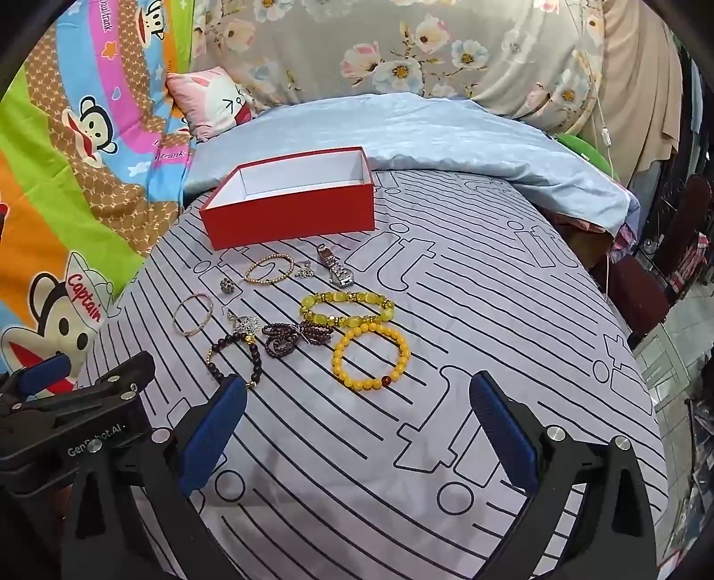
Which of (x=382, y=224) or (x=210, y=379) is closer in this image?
(x=210, y=379)

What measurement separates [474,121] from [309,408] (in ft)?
3.485

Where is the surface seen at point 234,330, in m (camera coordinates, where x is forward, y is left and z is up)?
(0.251, 0.122, -0.029)

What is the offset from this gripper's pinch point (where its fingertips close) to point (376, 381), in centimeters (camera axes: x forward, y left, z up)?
(7.8, -1.3, -2.6)

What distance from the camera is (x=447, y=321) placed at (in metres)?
0.246

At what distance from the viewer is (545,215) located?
512 millimetres

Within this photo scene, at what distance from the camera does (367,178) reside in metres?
0.351

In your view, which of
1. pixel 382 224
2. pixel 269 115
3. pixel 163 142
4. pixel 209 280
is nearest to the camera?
pixel 209 280

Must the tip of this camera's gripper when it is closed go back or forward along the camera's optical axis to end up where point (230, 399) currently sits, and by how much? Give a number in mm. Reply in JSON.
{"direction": "back", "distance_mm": 35}

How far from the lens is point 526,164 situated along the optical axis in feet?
1.526

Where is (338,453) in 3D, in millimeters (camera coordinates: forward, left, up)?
(172, 14, -106)

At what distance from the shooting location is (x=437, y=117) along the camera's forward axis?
782 millimetres

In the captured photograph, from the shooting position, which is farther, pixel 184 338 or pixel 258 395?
pixel 184 338

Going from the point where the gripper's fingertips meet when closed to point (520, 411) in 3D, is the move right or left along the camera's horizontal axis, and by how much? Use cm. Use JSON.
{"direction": "right", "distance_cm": 5.3}

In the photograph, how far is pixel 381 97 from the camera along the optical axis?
0.942 m

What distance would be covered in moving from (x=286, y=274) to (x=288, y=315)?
2.23 inches

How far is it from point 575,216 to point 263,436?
672mm

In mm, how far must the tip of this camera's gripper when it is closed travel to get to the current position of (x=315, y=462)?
90

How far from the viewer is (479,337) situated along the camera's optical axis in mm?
231

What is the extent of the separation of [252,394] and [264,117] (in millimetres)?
1146

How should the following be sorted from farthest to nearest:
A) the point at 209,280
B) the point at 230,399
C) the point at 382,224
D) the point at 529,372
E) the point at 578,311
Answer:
the point at 382,224 > the point at 209,280 > the point at 578,311 > the point at 529,372 > the point at 230,399

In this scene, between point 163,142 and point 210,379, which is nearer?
point 210,379

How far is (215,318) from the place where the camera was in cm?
26.4

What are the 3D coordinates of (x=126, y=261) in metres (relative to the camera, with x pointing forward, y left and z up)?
(0.361, 0.414, 0.070)

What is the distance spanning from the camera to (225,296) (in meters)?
0.288

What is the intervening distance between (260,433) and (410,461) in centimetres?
11.1

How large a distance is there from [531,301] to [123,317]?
0.493m
